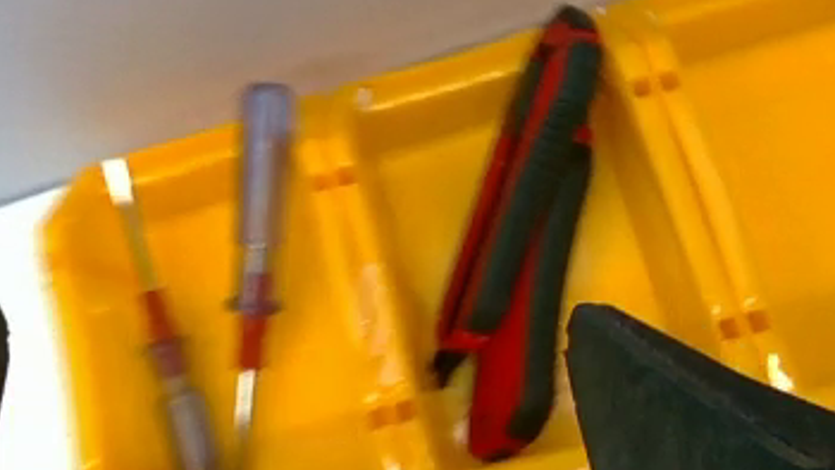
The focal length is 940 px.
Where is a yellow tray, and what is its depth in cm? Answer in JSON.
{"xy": [814, 206], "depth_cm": 38.4}
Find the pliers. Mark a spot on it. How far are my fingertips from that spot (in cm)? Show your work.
Where the fingertips would meet: at (280, 331), depth ≈ 14.9 cm
Pliers: at (502, 308), depth ≈ 36.2 cm
Ahead = object depth − fingertip depth = 36.2 − 14.9 = 21.3 cm
Right of the fingertips ≈ 8.3 cm
Down from the fingertips ≈ 2.5 cm
Distance = √(ahead² + right² + down²) = √(21.3² + 8.3² + 2.5²) = 23.0 cm
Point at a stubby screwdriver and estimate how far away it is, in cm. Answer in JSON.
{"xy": [268, 106], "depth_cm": 39.0}
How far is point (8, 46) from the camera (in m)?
0.345
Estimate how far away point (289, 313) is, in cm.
41.0
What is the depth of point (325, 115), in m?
0.391
